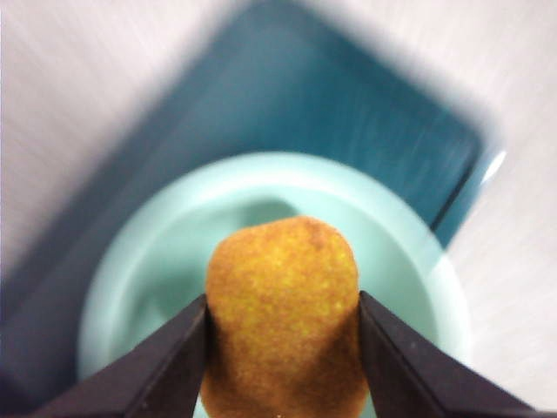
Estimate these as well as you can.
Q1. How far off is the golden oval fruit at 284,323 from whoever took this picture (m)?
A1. 0.101

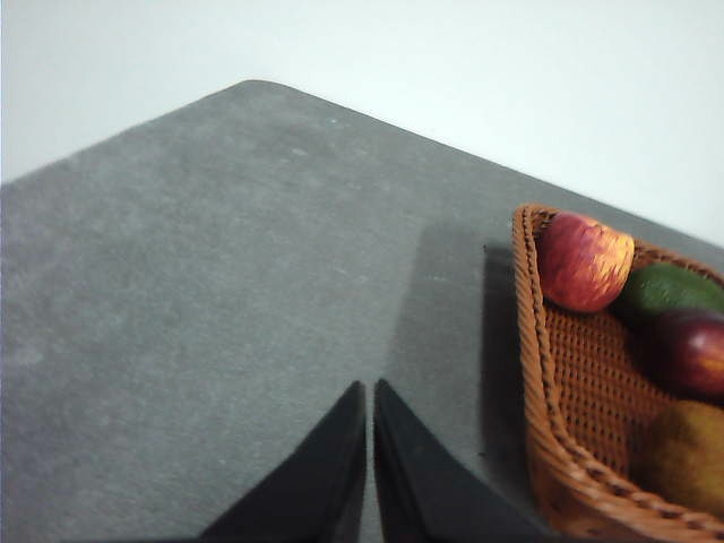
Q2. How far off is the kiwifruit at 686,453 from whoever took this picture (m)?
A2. 0.251

